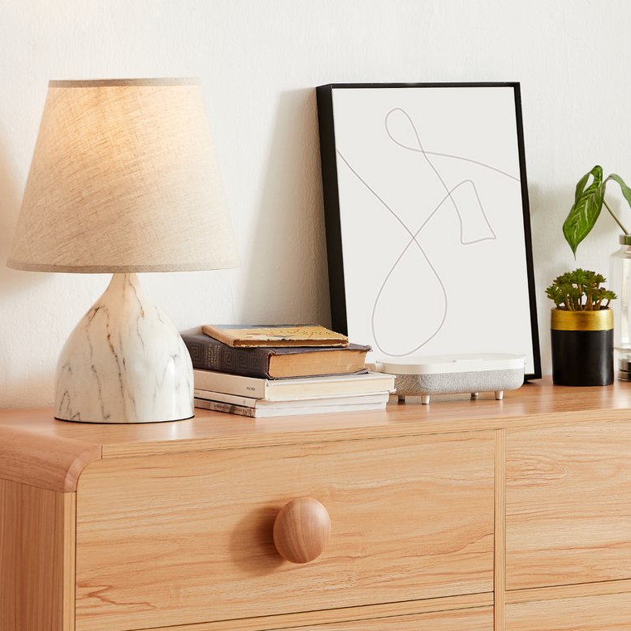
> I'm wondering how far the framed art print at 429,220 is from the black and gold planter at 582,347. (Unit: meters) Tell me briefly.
Best guess: 0.23 m.
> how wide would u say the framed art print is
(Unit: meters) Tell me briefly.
Close to 0.24 m.
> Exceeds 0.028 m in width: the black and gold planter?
yes
